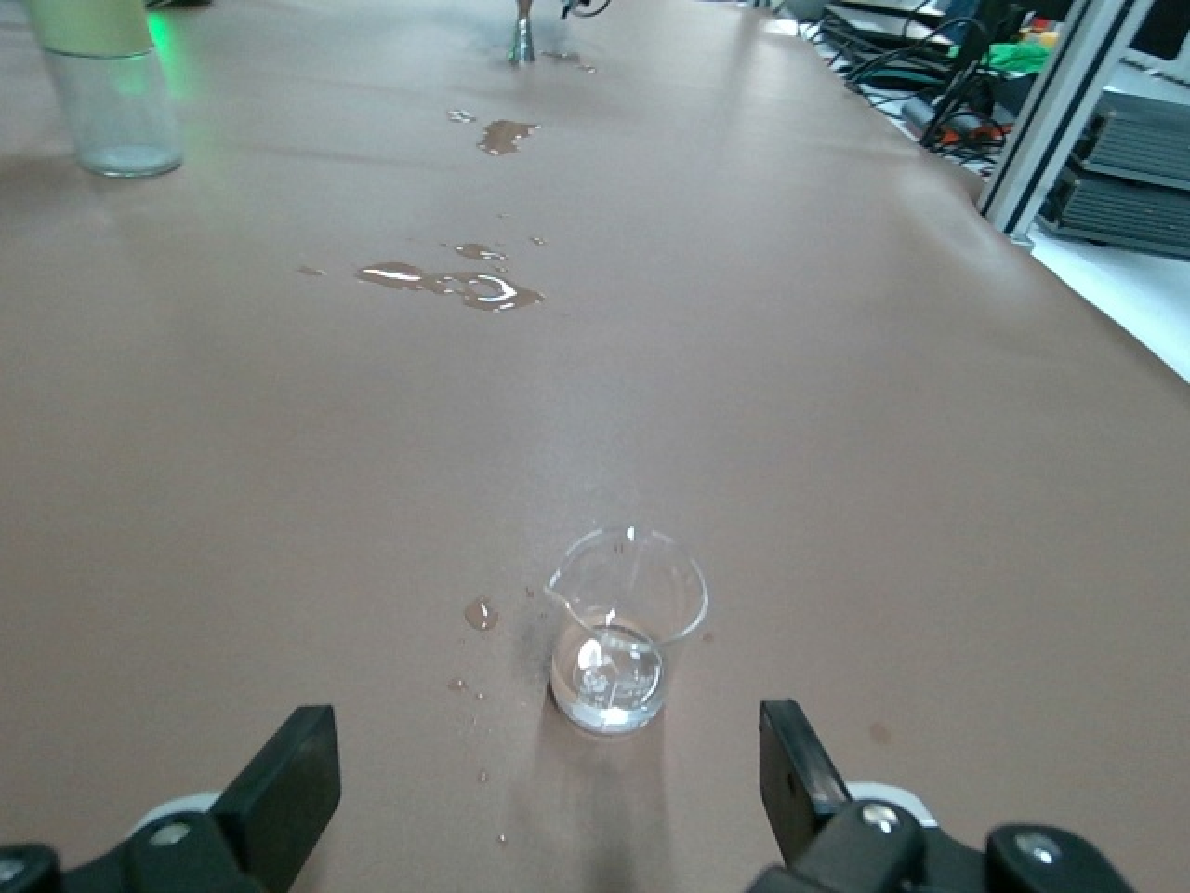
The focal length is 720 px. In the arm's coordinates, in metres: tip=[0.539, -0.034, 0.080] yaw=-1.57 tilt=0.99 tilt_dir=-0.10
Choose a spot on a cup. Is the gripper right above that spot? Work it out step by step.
Cup: at (629, 586)
Spot straight below the gripper: (523, 866)
Gap right in the picture ≈ 0.039 m
Gap up in the picture ≈ 0.113 m
Picture right, in the arm's axes = (cos(yaw), sin(yaw)) = (cos(-1.57), sin(-1.57)) = (0.001, -1.000)
Picture up, in the arm's axes = (-sin(yaw), cos(yaw)) = (1.000, 0.001)
Move = gap right * picture right + gap up * picture up = 0.039 * (0.001, -1.000) + 0.113 * (1.000, 0.001) = (0.113, -0.039) m
Target = tip + move = (0.539, -0.034) + (0.113, -0.039) = (0.652, -0.073) m
Distance to move = sqrt(0.113^2 + (-0.039)^2) = 0.120 m
Lined up (within 0.02 m)? 0.120 >= 0.02, so no
